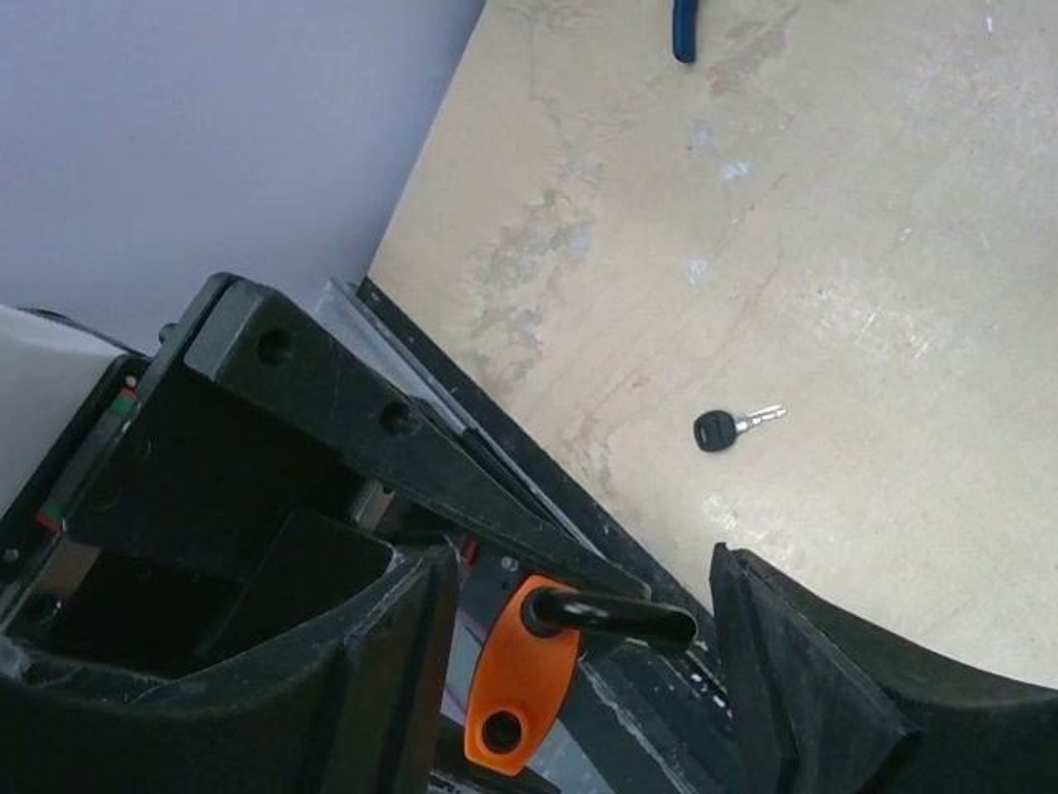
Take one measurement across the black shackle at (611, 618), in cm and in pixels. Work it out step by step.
Physical size ≈ 3.9 cm
Edges: (521, 608), (697, 629)
Apparent size = √((697 - 521)² + (629 - 608)²) = 177 px
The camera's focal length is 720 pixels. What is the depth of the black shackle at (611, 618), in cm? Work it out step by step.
Depth = focal length × physical size / apparent size = 720 × 3.9 / 177 = 15.9 cm
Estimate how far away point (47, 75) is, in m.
0.503
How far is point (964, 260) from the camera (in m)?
0.391
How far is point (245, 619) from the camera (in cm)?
17.5
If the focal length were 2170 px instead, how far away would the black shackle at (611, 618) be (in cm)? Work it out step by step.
Depth = focal length × physical size / apparent size = 2170 × 3.9 / 177 = 47.8 cm
